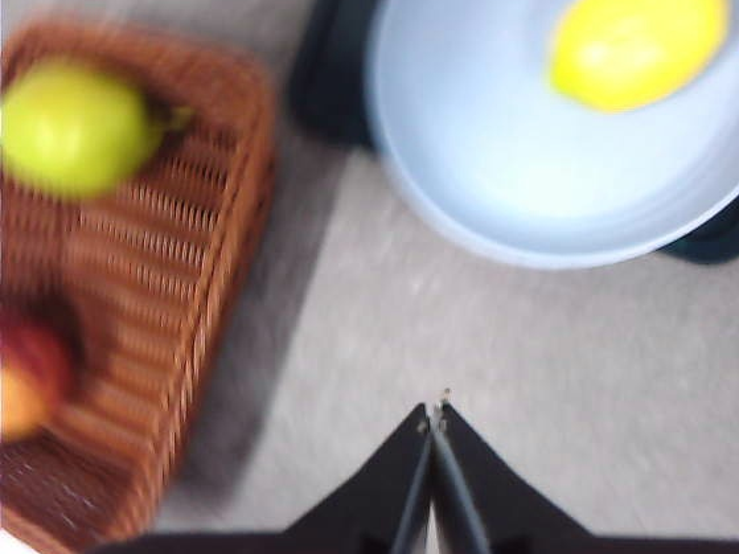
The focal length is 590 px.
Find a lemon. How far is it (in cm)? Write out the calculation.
Position in the image: (629, 46)
Endpoints: (553, 50), (718, 50)
Size in the image = 718 - 553 = 165 px
Actual size ≈ 6.8 cm
Depth = focal length * actual size / size in the image = 590 * 6.8 / 165 = 24.3 cm
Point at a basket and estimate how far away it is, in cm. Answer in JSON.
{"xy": [136, 269], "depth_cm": 37.3}
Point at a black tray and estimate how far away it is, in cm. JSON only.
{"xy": [327, 77], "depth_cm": 34.3}
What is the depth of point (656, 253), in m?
0.291
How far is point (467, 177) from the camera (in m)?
0.310
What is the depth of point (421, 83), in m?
0.314
